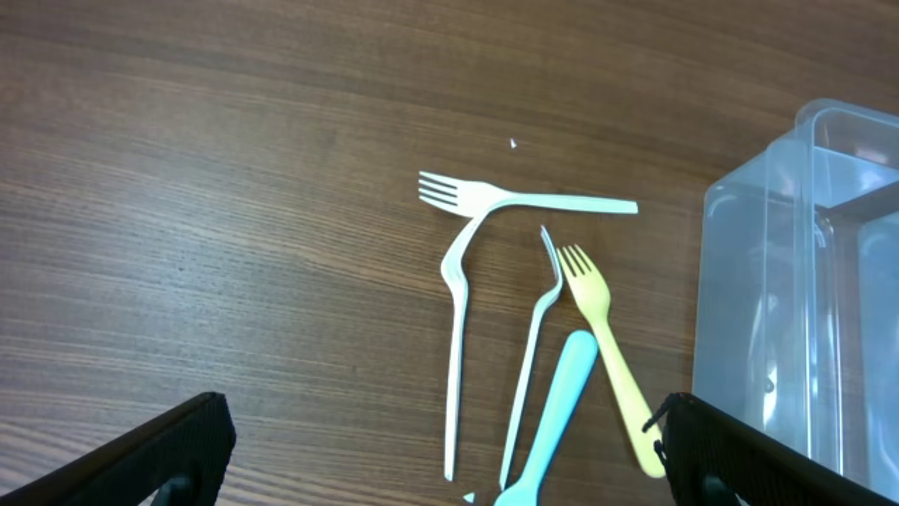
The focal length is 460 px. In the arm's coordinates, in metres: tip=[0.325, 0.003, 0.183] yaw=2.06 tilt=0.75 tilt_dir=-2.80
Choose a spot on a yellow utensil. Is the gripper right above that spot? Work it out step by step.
Yellow utensil: at (587, 286)
Where the gripper would land: (405, 394)
Offset right in the picture ≈ 0.123 m
Offset up in the picture ≈ 0.073 m
Picture right, in the arm's axes = (cos(yaw), sin(yaw)) = (cos(2.06), sin(2.06)) = (-0.470, 0.883)
Picture up, in the arm's axes = (-sin(yaw), cos(yaw)) = (-0.883, -0.470)
Move = offset right × picture right + offset up × picture up = 0.123 × (-0.470, 0.883) + 0.073 × (-0.883, -0.470) = (-0.122, 0.074) m
New position = tip + move = (0.325, 0.003) + (-0.122, 0.074) = (0.203, 0.077) m
Distance to move = √((-0.122)² + 0.074²) = 0.143 m
Lined up (within 0.02 m)? 0.143 ≥ 0.02, so no
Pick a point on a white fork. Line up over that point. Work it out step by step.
White fork: at (469, 198)
Where the gripper would land: (405, 394)
Offset right in the picture ≈ 0.040 m
Offset up in the picture ≈ 0.133 m
Picture right, in the arm's axes = (cos(yaw), sin(yaw)) = (cos(2.06), sin(2.06)) = (-0.470, 0.883)
Picture up, in the arm's axes = (-sin(yaw), cos(yaw)) = (-0.883, -0.470)
Move = offset right × picture right + offset up × picture up = 0.040 × (-0.470, 0.883) + 0.133 × (-0.883, -0.470) = (-0.136, -0.027) m
New position = tip + move = (0.325, 0.003) + (-0.136, -0.027) = (0.189, -0.024) m
Distance to move = √((-0.136)² + (-0.027)²) = 0.139 m
Lined up to begin with (within 0.02 m)? 0.139 ≥ 0.02, so no
